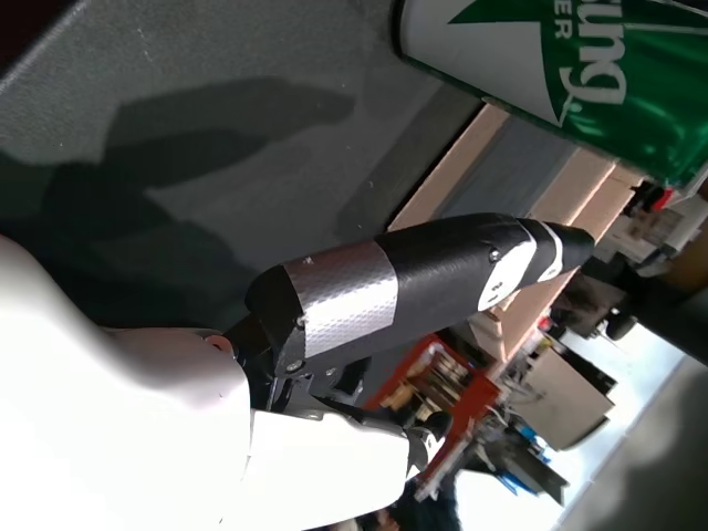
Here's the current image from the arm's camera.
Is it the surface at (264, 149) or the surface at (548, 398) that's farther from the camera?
the surface at (548, 398)
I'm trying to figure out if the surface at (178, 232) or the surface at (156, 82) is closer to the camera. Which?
the surface at (156, 82)
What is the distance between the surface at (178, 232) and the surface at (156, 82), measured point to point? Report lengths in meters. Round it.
~0.06 metres
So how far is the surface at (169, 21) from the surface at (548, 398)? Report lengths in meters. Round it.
~2.27 metres
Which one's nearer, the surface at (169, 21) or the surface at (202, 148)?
the surface at (169, 21)
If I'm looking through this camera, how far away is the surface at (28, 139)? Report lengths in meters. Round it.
~0.11 metres
